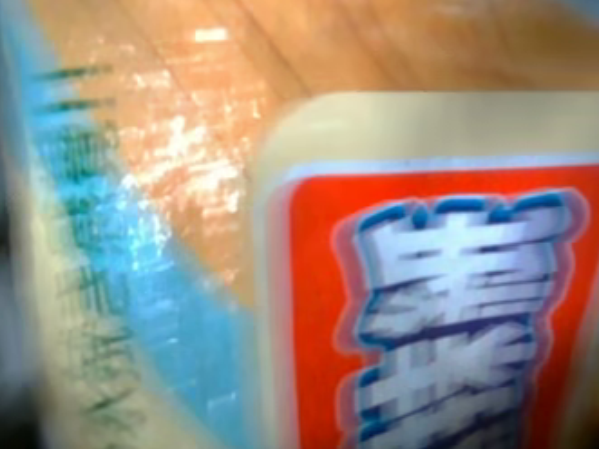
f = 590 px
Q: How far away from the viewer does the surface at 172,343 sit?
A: 2.6 in
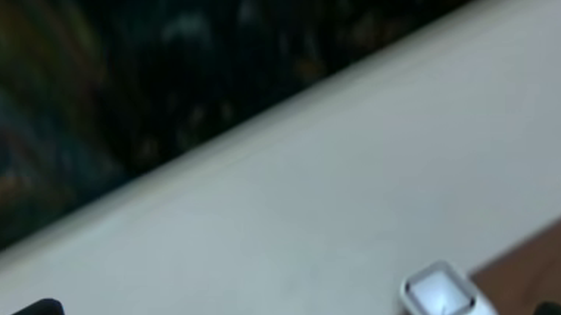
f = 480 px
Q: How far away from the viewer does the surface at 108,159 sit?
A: 25.7 in
